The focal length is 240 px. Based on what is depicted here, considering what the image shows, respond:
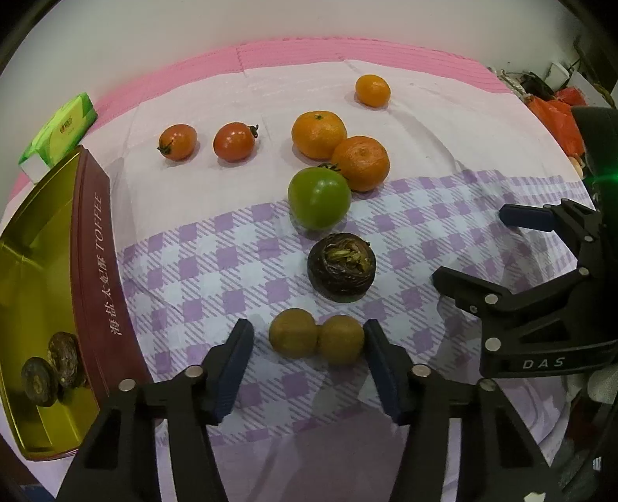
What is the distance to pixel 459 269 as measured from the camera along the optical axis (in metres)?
0.140

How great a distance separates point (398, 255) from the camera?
14.3 cm

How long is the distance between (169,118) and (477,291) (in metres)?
0.312

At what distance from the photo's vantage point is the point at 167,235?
142mm

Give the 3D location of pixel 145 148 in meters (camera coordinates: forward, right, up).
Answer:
(0.183, -0.161, 0.103)

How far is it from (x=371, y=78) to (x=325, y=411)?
27.9 cm

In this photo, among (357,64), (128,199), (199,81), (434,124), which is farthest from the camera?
(357,64)

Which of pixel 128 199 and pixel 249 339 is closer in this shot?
pixel 249 339

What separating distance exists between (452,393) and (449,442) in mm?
86

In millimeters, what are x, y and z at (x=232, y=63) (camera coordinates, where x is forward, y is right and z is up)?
(268, -114, 284)

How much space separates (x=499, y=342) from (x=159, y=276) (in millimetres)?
184

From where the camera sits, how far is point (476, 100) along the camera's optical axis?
26.9 centimetres

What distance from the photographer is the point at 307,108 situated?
0.207 m

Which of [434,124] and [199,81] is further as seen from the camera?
[199,81]

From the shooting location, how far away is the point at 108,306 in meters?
0.100

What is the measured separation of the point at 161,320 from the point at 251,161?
5.05 inches

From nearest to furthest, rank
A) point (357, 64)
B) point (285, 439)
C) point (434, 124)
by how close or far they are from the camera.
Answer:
point (285, 439)
point (434, 124)
point (357, 64)

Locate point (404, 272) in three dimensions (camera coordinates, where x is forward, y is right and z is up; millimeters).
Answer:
(139, 58, -13)

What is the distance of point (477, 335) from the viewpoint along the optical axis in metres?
0.122

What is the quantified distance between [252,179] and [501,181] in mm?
236

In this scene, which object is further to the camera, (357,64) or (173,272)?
(357,64)

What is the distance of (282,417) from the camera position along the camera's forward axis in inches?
4.01

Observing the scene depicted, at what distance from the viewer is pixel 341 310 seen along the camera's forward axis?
0.128 meters
